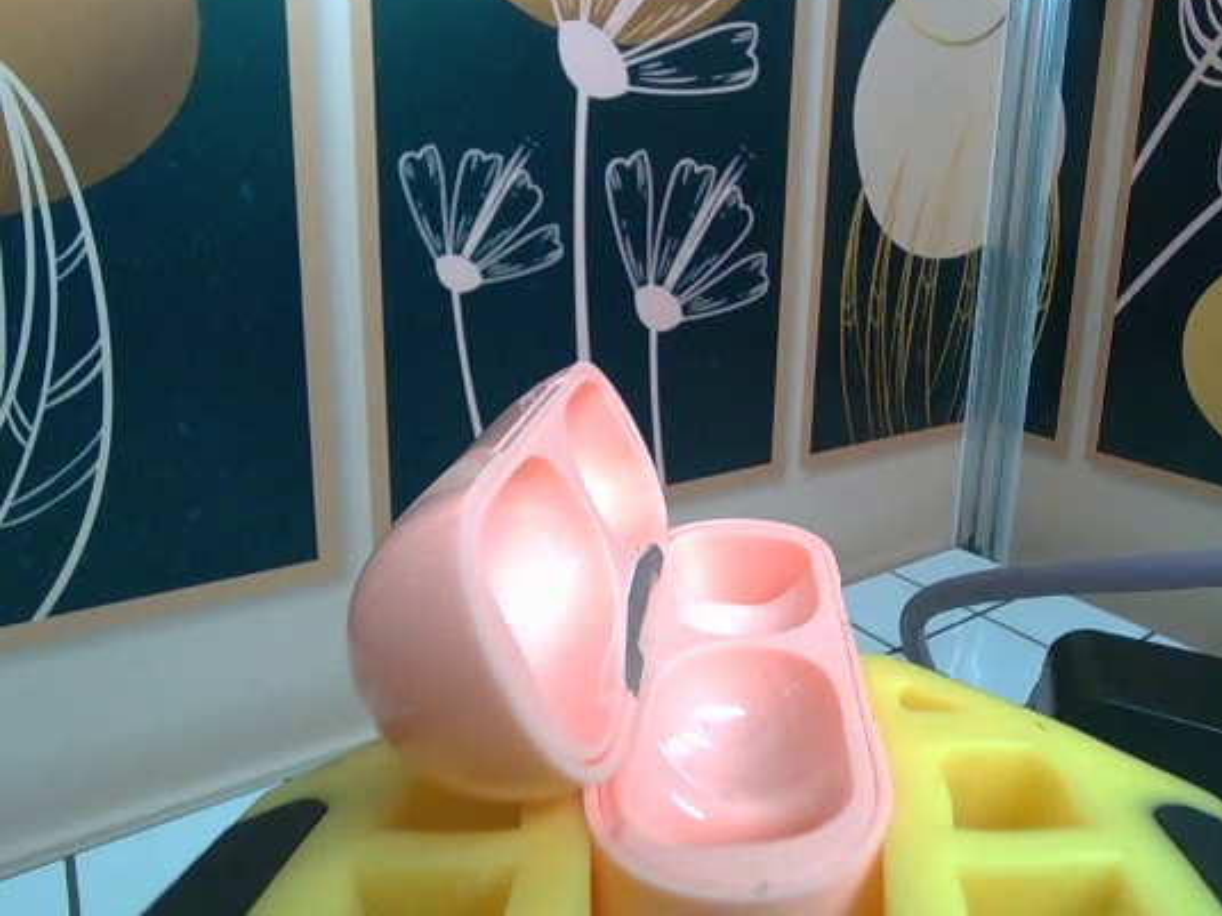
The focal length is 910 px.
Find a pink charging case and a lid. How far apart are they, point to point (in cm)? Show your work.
Pink charging case: pixel (551, 640), depth ≈ 6.9 cm
Lid: pixel (439, 647), depth ≈ 5.8 cm
Offset across the image ≈ 0.6 cm
Depth offset = 6.9 - 5.8 = 1.1 cm
Total distance = √(offset across the image² + depth offset²) = √(0.6² + 1.1²) = 1.3 cm
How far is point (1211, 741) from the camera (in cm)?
19.6
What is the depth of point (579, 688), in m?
0.068
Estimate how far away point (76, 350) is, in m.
0.435
